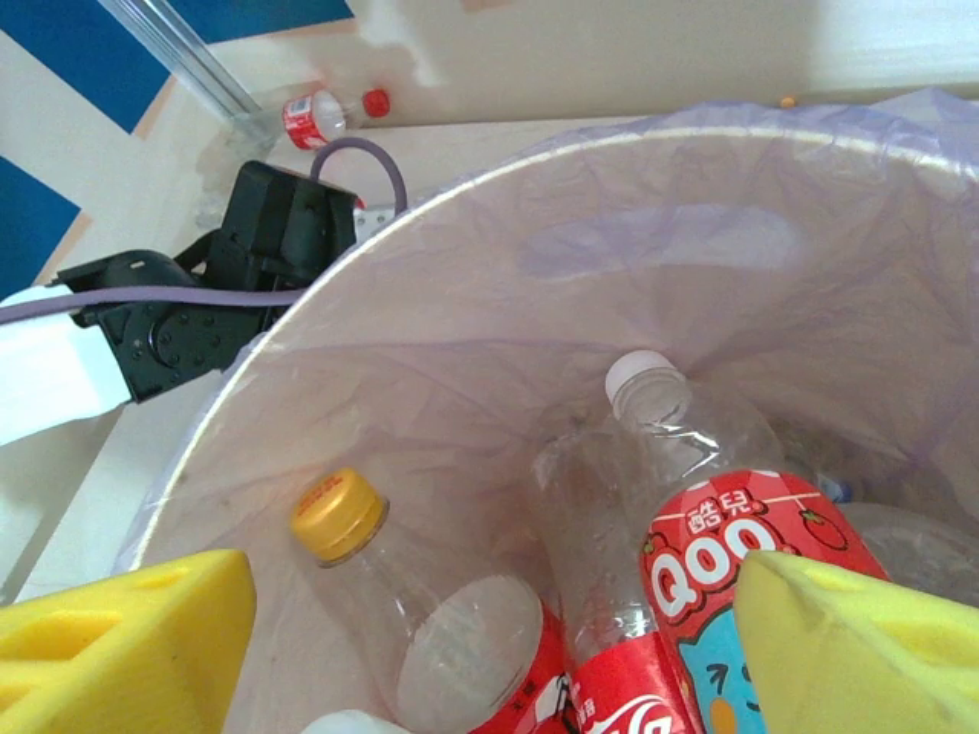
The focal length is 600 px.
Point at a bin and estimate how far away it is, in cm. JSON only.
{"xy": [787, 251], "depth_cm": 16.8}
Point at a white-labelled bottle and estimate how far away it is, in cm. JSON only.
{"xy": [456, 638], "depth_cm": 21.8}
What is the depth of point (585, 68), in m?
0.57
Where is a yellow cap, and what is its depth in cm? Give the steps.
Pixel: (341, 511)
Edges: (305, 547), (369, 483)
Size in pixels = √((369 − 305)² + (547 − 483)²) = 91 px
Actual size ≈ 2.9 cm
Depth = focal length × actual size / size in pixels = 600 × 2.9 / 91 = 19.1 cm
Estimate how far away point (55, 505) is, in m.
0.71
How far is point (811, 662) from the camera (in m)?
0.07
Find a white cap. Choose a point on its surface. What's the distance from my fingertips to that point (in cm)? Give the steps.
Where the fingertips would meet: pixel (495, 581), depth ≈ 9.4 cm
White cap: pixel (644, 360), depth ≈ 23.8 cm
Ahead = object depth − fingertip depth = 23.8 − 9.4 = 14.4 cm
Right of the fingertips ≈ 6.1 cm
Down from the fingertips ≈ -3.6 cm
Straight-line distance = √(ahead² + right² + down²) = √(14.4² + 6.1² + (-3.6)²) = 16.0 cm
